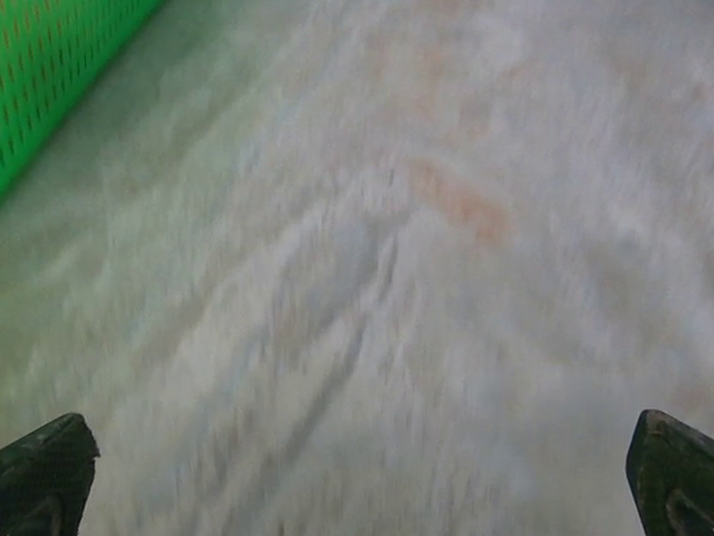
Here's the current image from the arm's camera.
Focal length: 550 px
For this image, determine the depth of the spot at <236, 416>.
Around 161 mm
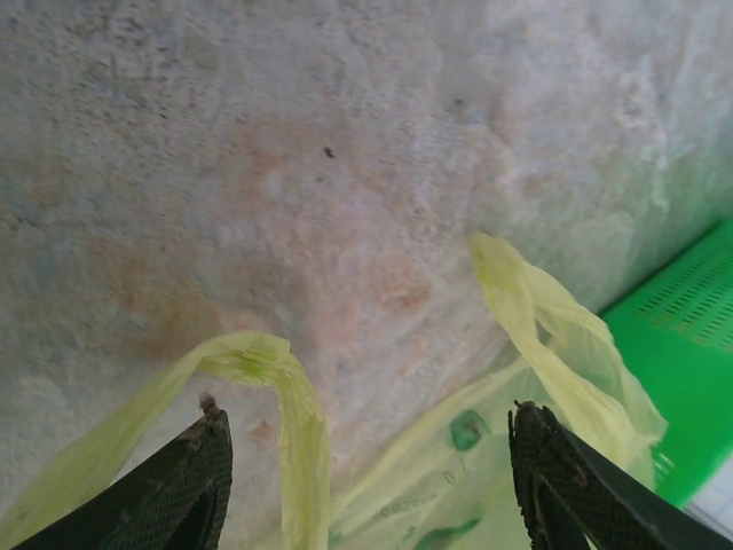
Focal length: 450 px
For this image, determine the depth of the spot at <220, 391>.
Around 111 mm
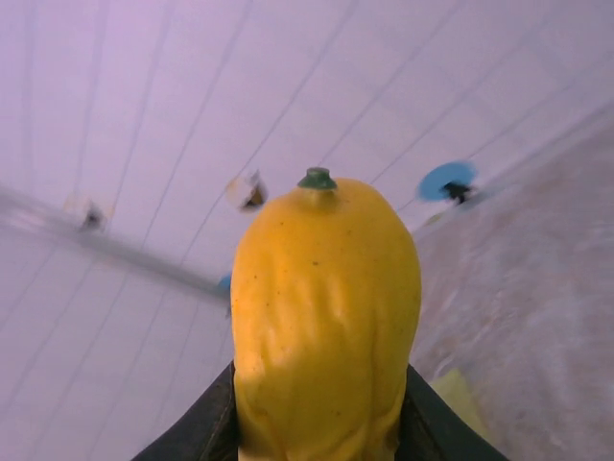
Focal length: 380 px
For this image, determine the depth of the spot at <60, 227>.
Around 782 mm
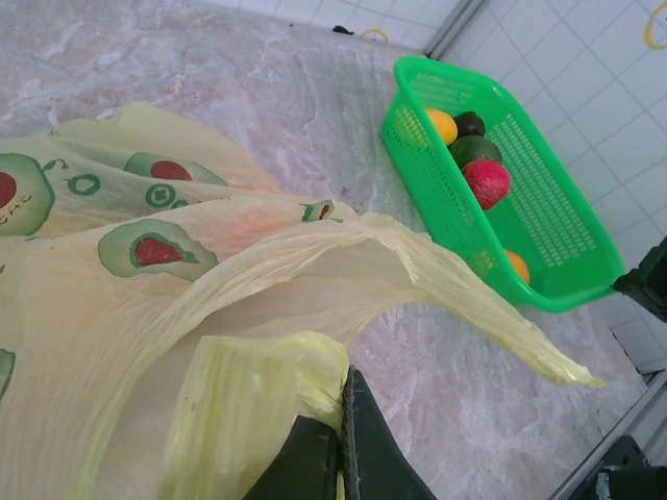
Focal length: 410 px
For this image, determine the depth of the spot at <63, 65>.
Around 392 mm
